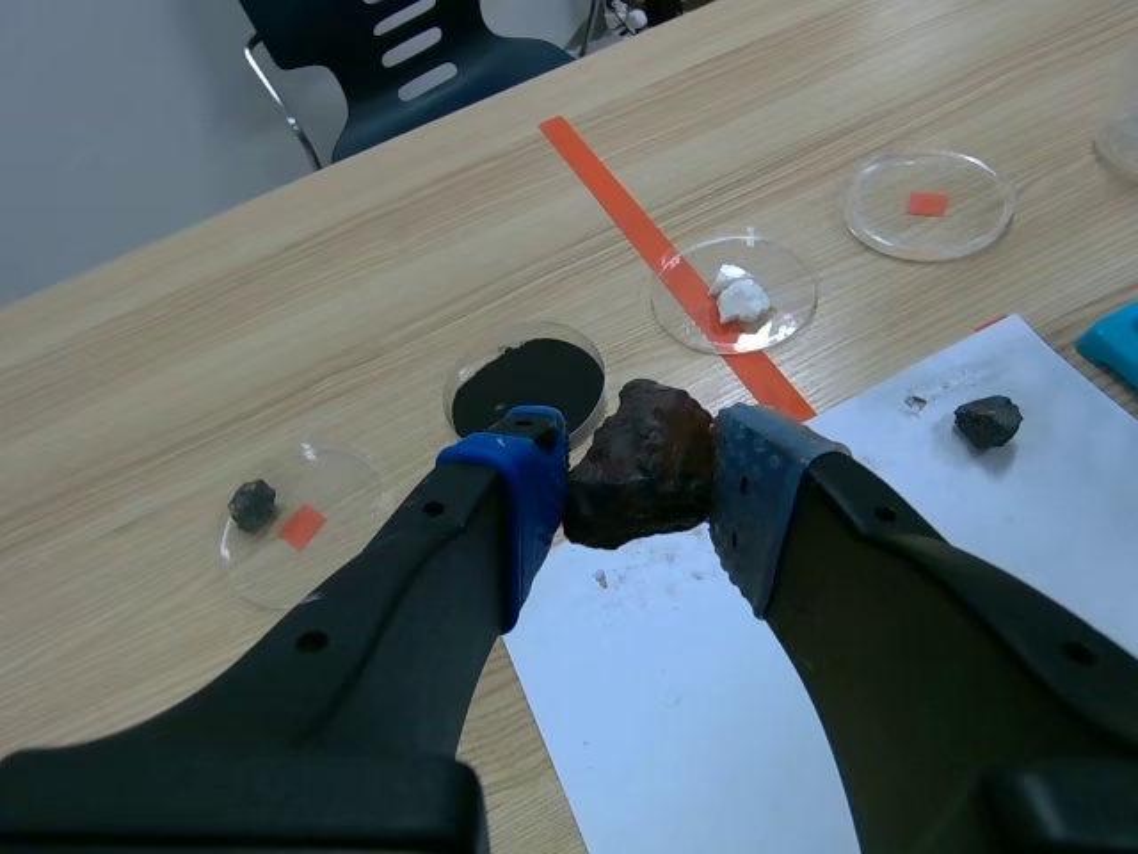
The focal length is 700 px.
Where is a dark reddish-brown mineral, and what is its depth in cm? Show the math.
Position in the image: (639, 483)
Edges: (634, 540), (657, 383)
Size in pixels = √((657 - 634)² + (540 - 383)²) = 159 px
Real size ≈ 3.5 cm
Distance = focal length · real size / size in pixels = 700 · 3.5 / 159 = 15.4 cm
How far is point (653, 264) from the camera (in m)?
0.425
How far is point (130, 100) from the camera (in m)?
0.936
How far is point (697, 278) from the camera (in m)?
0.412
